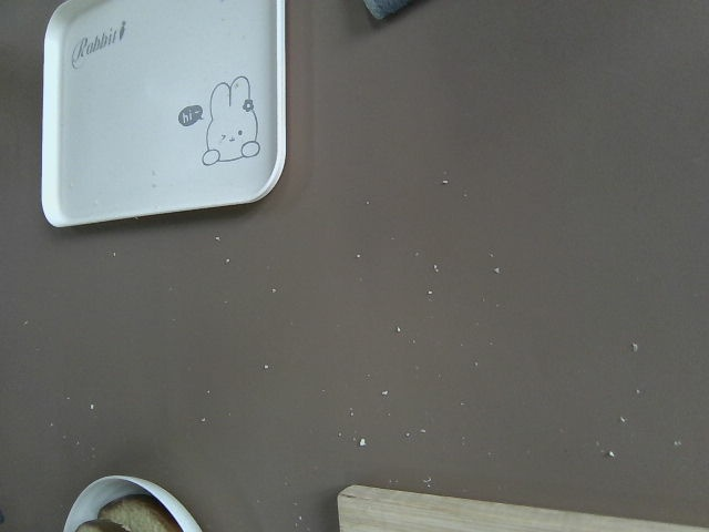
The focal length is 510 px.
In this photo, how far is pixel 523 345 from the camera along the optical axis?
0.274m

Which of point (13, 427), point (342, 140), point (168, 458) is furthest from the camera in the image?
point (13, 427)

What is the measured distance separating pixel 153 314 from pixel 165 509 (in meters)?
0.154

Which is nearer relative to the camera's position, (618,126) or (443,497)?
(618,126)

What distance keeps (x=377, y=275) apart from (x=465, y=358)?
75 mm

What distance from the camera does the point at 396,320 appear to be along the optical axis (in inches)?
12.38

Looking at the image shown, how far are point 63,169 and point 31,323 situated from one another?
0.551 feet

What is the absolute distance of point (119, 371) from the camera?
1.505 feet

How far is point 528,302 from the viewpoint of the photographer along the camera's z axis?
27.3 centimetres

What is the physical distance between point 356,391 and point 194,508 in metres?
0.184

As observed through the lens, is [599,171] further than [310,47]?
No

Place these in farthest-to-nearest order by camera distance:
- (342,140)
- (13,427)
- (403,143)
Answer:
(13,427) > (342,140) > (403,143)

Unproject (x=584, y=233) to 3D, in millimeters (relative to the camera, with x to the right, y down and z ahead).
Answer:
(116, -16, 260)

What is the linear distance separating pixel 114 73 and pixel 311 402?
1.159 ft

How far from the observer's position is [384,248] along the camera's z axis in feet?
1.050

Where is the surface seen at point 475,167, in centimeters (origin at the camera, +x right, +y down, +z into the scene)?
(6.8, -5.5, 29.0)

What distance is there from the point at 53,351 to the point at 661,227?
536 mm

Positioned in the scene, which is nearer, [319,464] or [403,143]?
[403,143]

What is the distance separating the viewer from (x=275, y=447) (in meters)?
0.362

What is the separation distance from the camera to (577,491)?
257 mm

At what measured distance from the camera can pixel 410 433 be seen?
30.7cm

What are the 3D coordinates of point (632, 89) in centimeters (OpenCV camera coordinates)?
(13.5, -8.6, 25.0)

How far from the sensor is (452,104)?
0.981ft
